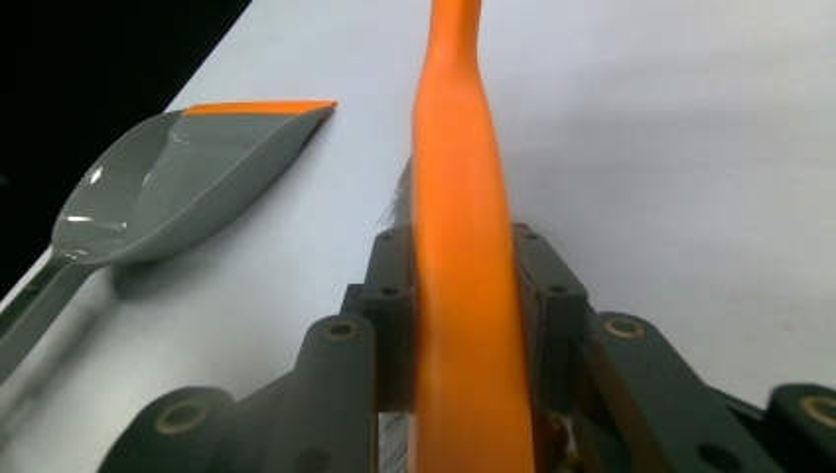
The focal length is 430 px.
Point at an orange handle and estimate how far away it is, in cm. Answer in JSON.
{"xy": [472, 416], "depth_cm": 7.2}
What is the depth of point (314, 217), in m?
0.21
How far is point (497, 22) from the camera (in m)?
0.23
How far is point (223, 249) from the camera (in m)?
0.23
